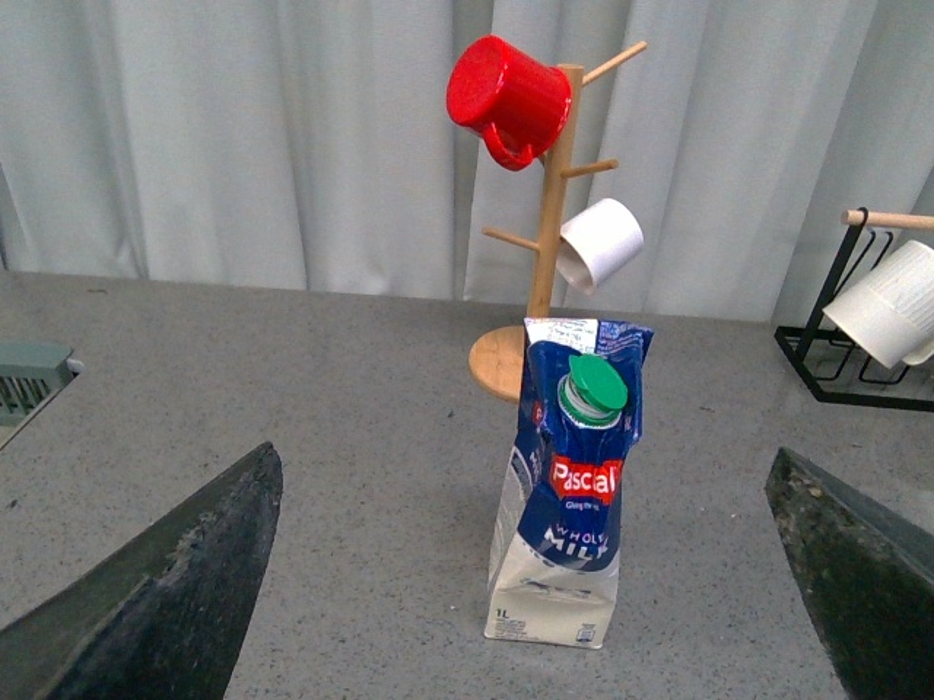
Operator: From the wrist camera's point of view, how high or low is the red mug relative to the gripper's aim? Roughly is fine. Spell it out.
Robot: two centimetres up
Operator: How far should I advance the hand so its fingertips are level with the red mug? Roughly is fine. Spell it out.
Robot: thirty-seven centimetres
